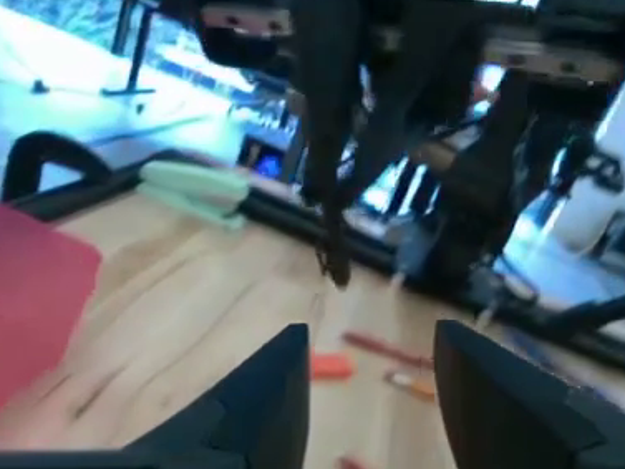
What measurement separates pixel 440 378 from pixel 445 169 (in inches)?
20.05

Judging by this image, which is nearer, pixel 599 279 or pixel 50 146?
pixel 50 146

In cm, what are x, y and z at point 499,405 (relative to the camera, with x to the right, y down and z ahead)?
(2.6, 2.4, 7.4)

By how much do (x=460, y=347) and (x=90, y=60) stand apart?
507.2 centimetres

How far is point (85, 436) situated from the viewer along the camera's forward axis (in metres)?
0.275

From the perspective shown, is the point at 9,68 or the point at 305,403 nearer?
the point at 305,403

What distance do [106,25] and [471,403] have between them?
194.48 inches

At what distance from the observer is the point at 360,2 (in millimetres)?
207

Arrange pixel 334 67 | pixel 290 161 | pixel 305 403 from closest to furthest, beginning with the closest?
pixel 305 403, pixel 334 67, pixel 290 161

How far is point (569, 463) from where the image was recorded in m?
0.057

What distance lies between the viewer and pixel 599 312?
593 mm

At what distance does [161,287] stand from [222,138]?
11.270ft

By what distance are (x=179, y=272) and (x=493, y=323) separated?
1.157 feet

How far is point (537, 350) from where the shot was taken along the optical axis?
1.889ft

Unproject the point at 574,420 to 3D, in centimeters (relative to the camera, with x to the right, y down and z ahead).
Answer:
(3.2, 2.3, 6.4)

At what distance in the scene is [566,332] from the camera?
0.603m

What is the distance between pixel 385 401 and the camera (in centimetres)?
39.6

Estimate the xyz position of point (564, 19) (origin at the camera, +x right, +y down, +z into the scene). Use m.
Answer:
(0.088, -0.075, 0.188)

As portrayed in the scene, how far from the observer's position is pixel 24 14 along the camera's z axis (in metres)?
4.532

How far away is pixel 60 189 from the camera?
0.488 meters

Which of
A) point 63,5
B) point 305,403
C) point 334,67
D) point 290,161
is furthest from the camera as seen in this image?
point 63,5

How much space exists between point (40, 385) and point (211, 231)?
0.285 m
